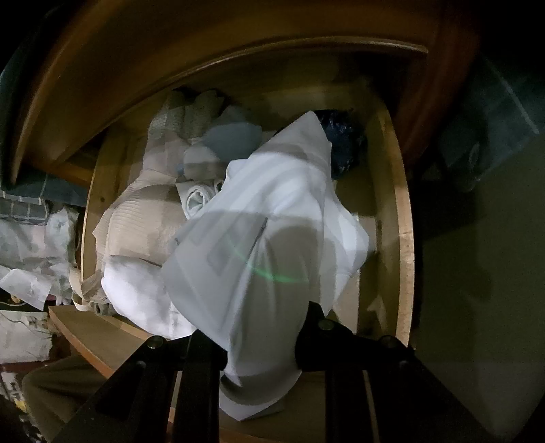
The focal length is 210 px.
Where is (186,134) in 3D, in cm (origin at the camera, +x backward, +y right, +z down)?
(-21.4, -10.1, -11.5)

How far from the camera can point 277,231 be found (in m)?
0.092

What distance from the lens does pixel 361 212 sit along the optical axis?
0.190m

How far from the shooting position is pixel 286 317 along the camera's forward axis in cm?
8.3

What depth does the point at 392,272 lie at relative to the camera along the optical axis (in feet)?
0.421

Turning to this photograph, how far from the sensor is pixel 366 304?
176 millimetres

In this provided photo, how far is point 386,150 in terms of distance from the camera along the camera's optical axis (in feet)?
0.414

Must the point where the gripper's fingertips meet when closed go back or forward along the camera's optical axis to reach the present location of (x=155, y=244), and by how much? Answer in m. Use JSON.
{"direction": "forward", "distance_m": 0.041}

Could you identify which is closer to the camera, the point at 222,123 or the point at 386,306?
the point at 386,306

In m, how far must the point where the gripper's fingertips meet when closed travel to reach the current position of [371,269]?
0.104

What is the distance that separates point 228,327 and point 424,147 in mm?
205

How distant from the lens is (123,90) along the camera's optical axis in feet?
0.284

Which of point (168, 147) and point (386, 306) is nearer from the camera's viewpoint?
point (386, 306)

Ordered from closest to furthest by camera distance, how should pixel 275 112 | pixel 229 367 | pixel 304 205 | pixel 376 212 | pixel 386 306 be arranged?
pixel 229 367 < pixel 304 205 < pixel 386 306 < pixel 376 212 < pixel 275 112

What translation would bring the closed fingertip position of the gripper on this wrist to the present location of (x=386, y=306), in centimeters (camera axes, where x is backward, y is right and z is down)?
(-0.9, 8.6, 2.0)

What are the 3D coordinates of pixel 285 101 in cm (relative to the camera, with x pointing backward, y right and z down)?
(-22.9, 1.6, -16.4)

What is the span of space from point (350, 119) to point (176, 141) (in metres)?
0.193

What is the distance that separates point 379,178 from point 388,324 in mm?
116

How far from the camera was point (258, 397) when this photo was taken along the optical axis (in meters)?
0.075

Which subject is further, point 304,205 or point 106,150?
point 106,150

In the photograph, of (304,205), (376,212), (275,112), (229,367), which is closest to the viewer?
(229,367)

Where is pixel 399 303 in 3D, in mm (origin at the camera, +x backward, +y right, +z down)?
(-108, 79, 44)

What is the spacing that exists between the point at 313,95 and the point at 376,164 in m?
0.133

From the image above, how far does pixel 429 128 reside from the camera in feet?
0.375

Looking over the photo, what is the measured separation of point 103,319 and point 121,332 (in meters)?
0.036

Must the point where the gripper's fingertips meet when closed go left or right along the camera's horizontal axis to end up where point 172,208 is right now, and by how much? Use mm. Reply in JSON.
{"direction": "left", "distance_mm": 94}

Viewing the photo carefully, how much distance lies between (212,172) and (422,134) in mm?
175
